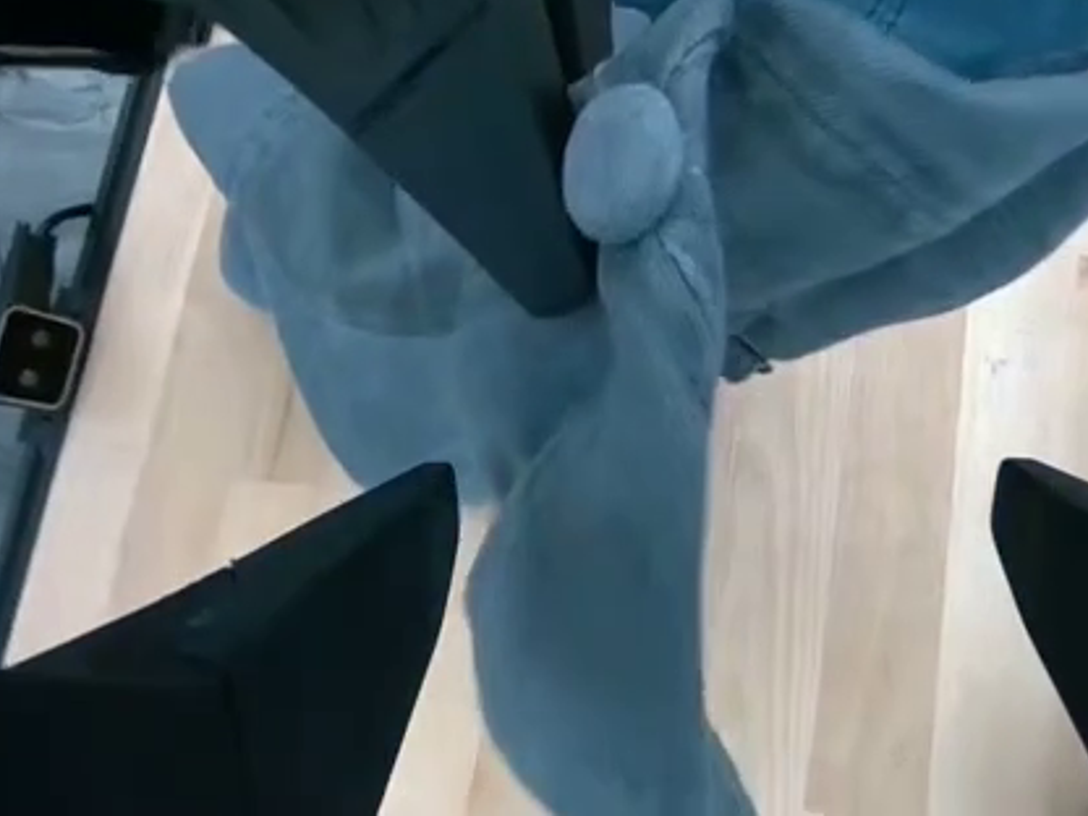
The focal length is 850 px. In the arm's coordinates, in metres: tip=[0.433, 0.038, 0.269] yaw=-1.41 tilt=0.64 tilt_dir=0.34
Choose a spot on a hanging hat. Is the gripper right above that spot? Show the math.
Hanging hat: pixel (663, 323)
Spot straight below the gripper: (742, 555)
Offset right in the picture ≈ -0.005 m
Offset up in the picture ≈ 0.017 m
Picture right, in the arm's axes = (cos(yaw), sin(yaw)) = (cos(-1.41), sin(-1.41)) = (0.160, -0.987)
Picture up, in the arm's axes = (-sin(yaw), cos(yaw)) = (0.987, 0.160)
Move = offset right × picture right + offset up × picture up = -0.005 × (0.160, -0.987) + 0.017 × (0.987, 0.160) = (0.016, 0.008) m
Target = tip + move = (0.433, 0.038) + (0.016, 0.008) = (0.449, 0.046) m
Distance to move = √(0.016² + 0.008²) = 0.018 m
Lined up (within 0.02 m)? 0.018 < 0.02, so yes
